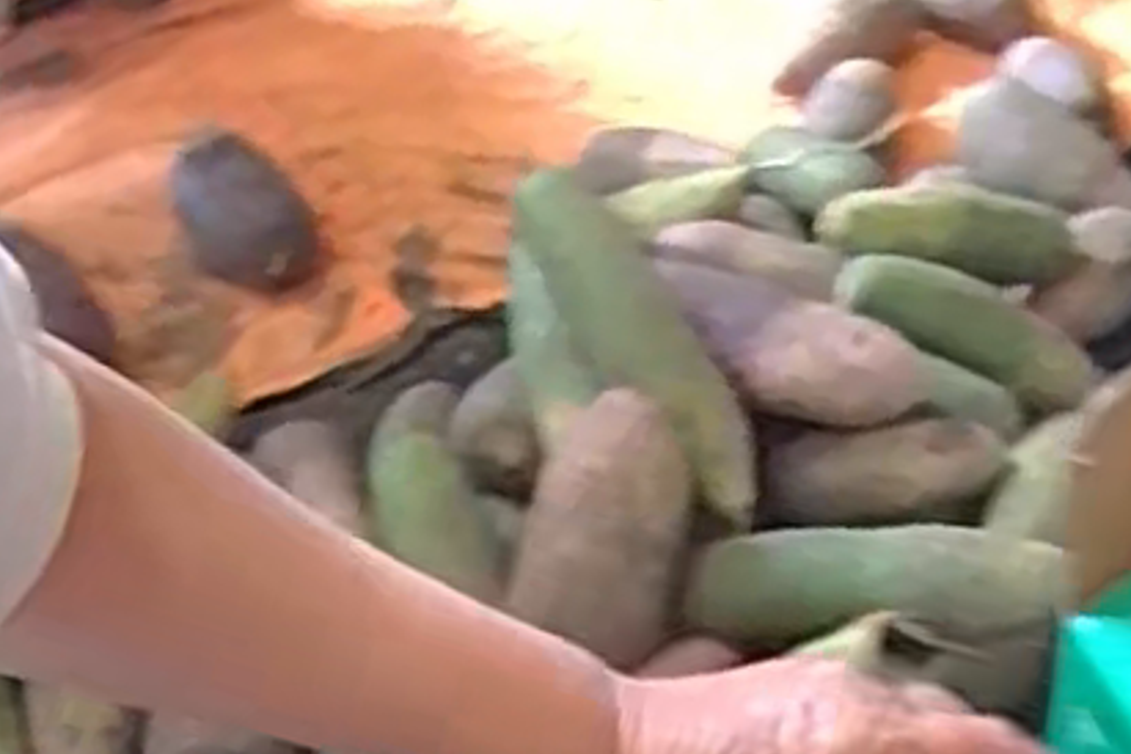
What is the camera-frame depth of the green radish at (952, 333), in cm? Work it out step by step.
Edges: (849, 258), (1089, 394)
Real span parallel to the image plane ≈ 16.3 cm
Span in the image = sqrt((1089 - 849)^2 + (394 - 258)^2) = 276 px
Focal length ≈ 1760 px
Depth = focal length * real span / span in the image = 1760 * 16.3 / 276 = 103.9 cm
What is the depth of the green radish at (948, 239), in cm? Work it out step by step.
Edges: (823, 206), (1078, 256)
Real span parallel to the image plane ≈ 16.1 cm
Span in the image = sqrt((1078 - 823)^2 + (256 - 206)^2) = 260 px
Depth = focal length * real span / span in the image = 1760 * 16.1 / 260 = 109.0 cm
